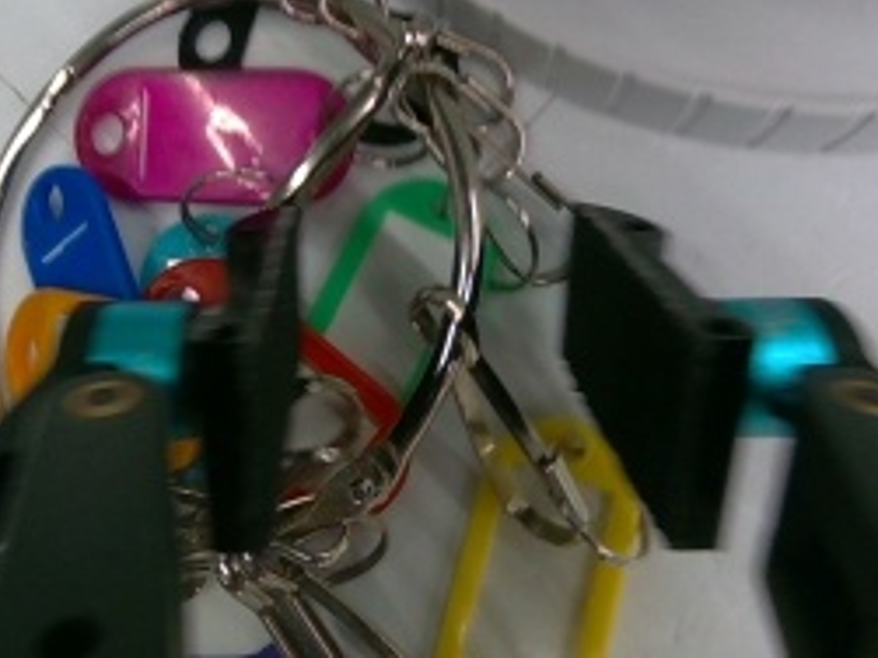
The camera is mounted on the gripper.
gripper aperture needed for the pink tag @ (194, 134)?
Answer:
approximately 2.1 cm
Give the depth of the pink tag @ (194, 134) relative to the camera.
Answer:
approximately 12.0 cm
